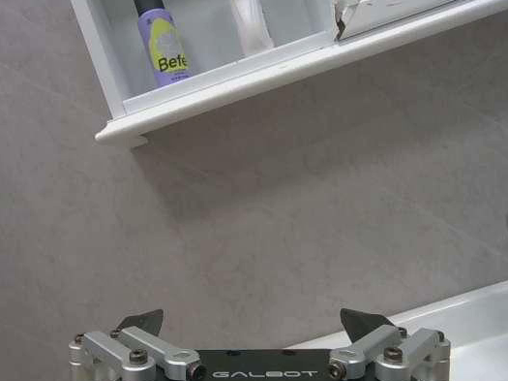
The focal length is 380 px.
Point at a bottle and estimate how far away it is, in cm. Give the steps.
Pixel: (157, 27)
Edges: (143, 41), (176, 29)
Apparent size = √((176 − 143)² + (41 − 29)²) = 35 px
Real size ≈ 3.1 cm
Distance from the camera = focal length × real size / apparent size = 380 × 3.1 / 35 = 33.7 cm
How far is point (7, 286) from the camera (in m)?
0.43
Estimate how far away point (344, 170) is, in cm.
40.9
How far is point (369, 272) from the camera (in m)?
0.43
